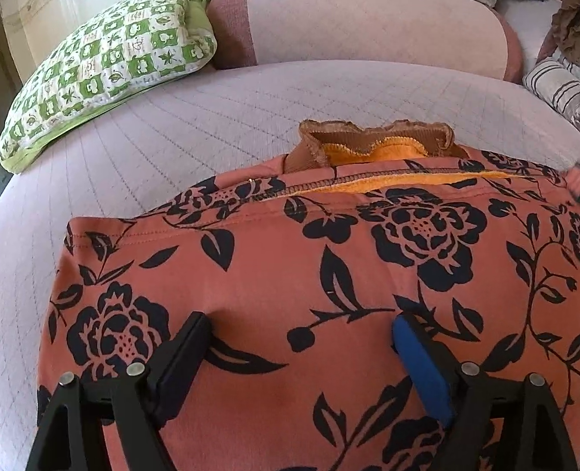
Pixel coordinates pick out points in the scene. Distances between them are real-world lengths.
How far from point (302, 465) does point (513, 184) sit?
0.234m

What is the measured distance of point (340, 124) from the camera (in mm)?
199

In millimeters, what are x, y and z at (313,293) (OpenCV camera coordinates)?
(10, 26, 116)

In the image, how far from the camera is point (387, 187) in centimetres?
15.8

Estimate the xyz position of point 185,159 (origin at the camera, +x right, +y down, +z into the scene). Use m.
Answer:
(-0.102, -0.075, 0.237)

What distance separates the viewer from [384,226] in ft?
0.439

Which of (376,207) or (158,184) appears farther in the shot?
(158,184)

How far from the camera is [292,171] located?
183mm

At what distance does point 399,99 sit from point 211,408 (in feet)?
1.193

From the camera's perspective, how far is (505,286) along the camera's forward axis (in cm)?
10.1

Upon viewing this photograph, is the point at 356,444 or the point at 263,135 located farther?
the point at 263,135

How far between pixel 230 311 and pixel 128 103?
0.459m

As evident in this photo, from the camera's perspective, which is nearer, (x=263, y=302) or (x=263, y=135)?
(x=263, y=302)

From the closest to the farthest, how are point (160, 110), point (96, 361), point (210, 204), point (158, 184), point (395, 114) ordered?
point (96, 361), point (210, 204), point (158, 184), point (395, 114), point (160, 110)

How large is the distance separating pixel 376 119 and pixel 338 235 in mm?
186

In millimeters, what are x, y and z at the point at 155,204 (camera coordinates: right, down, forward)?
(-113, -26, 200)

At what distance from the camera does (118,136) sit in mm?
304

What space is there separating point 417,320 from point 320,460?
69mm

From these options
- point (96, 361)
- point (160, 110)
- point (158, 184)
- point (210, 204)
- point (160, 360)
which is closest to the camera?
point (160, 360)

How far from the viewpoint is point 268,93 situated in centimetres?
32.3

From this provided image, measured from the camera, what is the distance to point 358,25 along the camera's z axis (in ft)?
1.309

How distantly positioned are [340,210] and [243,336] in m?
0.085

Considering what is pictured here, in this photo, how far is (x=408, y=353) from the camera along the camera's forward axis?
0.284ft
